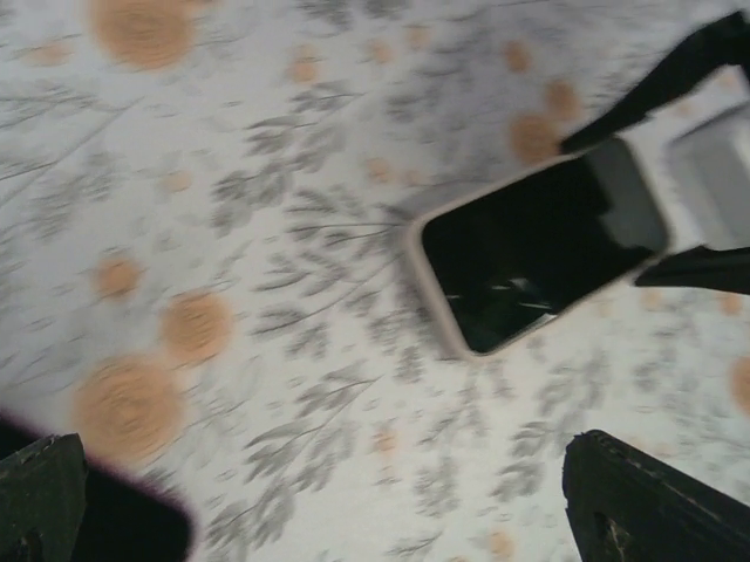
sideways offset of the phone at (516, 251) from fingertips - Right by 0.10 meters
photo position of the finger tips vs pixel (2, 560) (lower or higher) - Higher
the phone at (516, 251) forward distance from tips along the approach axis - 0.17 meters
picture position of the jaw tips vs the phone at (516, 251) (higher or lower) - Lower
